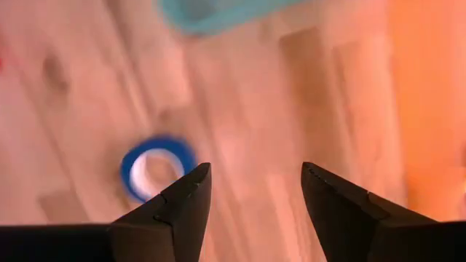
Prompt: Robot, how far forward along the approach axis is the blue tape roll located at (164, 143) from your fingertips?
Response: 4.3 in.

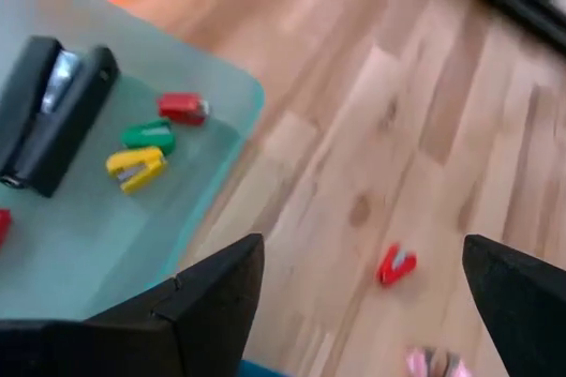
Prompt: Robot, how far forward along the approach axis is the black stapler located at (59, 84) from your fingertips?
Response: 6.9 in.

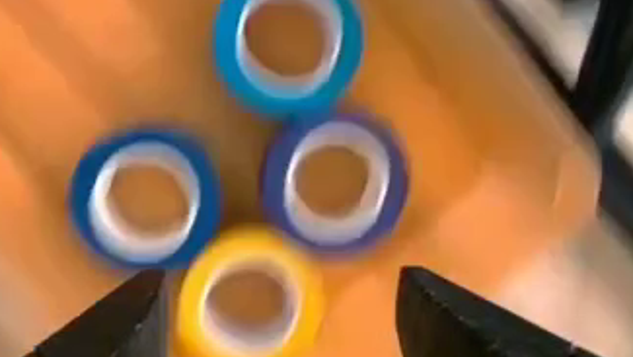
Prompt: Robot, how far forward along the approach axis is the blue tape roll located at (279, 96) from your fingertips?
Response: 6.2 in.

